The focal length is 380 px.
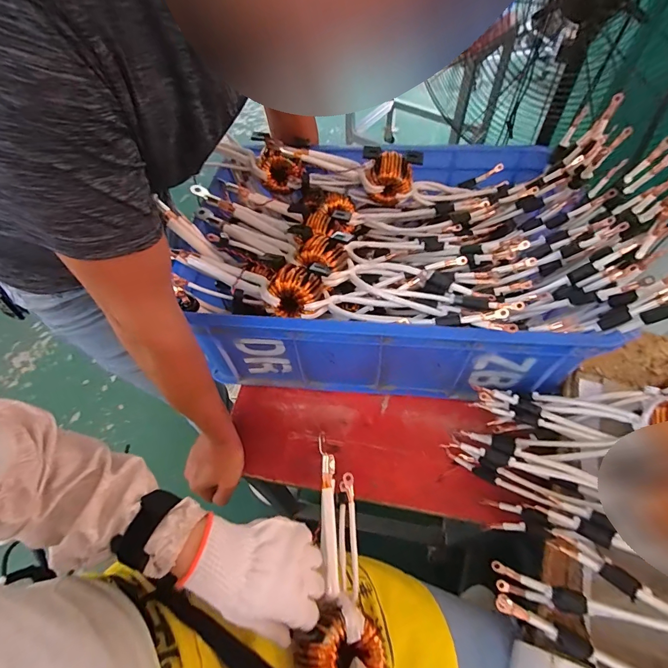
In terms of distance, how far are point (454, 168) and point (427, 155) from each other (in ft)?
0.196

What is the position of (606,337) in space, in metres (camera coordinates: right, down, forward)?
(0.326, 0.005, 0.450)

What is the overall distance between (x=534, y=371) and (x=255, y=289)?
426mm

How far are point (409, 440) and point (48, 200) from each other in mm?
528

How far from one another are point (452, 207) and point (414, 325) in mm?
316

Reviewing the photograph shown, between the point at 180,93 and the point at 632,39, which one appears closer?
the point at 180,93

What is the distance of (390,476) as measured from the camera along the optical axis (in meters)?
0.567

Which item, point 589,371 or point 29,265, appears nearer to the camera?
point 29,265

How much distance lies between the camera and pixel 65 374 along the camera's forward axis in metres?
1.597

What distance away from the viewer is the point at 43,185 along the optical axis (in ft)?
0.798

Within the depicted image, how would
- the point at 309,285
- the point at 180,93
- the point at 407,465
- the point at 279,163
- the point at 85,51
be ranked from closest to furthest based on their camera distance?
the point at 85,51, the point at 180,93, the point at 309,285, the point at 407,465, the point at 279,163

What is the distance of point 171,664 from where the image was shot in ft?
1.076

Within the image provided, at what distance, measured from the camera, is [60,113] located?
0.214 metres

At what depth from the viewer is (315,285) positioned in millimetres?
527

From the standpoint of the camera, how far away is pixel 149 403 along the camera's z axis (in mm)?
1523

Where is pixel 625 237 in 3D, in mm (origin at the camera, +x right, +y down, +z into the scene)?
(376, -125, 484)

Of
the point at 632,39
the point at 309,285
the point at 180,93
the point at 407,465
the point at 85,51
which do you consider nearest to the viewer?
the point at 85,51

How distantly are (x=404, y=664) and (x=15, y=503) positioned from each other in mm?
406

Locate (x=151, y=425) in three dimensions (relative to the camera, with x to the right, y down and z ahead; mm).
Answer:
(-732, 366, 1508)

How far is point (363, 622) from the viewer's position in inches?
14.78

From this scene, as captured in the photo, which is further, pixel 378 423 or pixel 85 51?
pixel 378 423

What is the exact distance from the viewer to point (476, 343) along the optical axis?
47.8cm

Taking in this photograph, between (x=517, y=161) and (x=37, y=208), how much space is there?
0.741 metres
